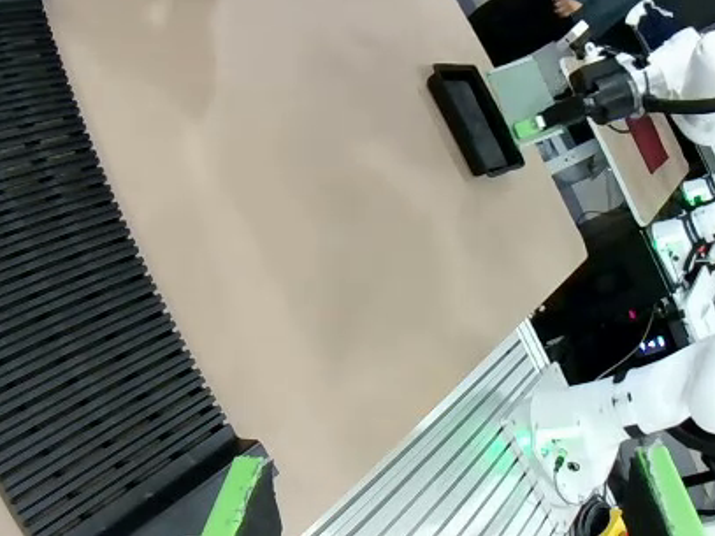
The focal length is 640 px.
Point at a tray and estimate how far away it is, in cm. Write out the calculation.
Position in the image: (471, 120)
Opposite edges: (446, 64), (500, 173)
Apparent size = √((500 − 446)² + (173 − 64)²) = 122 px
Physical size ≈ 18.9 cm
Depth = focal length × physical size ÷ apparent size = 640 × 18.9 ÷ 122 = 99.1 cm
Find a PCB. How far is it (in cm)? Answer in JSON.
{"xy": [526, 94], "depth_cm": 108.4}
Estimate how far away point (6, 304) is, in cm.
34.2
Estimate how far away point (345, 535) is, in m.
0.711
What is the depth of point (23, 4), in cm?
40.2
